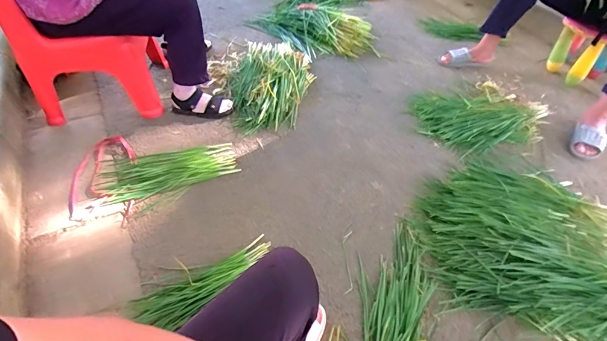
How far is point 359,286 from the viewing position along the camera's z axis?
89.9 centimetres

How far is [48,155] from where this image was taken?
1.241 metres

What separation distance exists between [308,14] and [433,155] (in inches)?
38.77

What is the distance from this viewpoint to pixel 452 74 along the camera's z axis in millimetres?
1615

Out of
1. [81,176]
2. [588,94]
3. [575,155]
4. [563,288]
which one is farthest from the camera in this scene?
[588,94]

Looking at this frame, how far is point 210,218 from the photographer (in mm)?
1014

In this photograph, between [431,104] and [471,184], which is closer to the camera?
[471,184]

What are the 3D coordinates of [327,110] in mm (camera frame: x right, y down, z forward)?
(97, -239, 1373)

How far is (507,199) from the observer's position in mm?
1047

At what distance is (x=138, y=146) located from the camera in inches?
48.65

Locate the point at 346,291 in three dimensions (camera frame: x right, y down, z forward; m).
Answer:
(0.113, 0.316, 0.899)

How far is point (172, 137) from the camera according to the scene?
4.073ft

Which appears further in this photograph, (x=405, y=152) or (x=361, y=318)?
(x=405, y=152)

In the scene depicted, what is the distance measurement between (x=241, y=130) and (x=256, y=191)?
0.286 metres

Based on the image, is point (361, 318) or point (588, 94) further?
point (588, 94)

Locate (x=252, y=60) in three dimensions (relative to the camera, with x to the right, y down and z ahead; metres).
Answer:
(-0.216, -0.466, 1.459)

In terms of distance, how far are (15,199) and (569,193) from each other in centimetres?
168.8

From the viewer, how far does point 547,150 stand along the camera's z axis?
1.297m

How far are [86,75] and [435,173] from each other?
142.3 cm

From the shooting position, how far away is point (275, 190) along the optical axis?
3.665ft

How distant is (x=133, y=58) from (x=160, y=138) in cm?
33.3

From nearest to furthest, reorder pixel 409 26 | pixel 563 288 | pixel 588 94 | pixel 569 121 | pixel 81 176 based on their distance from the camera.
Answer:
pixel 563 288, pixel 81 176, pixel 569 121, pixel 588 94, pixel 409 26

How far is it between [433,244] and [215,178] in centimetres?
69.7
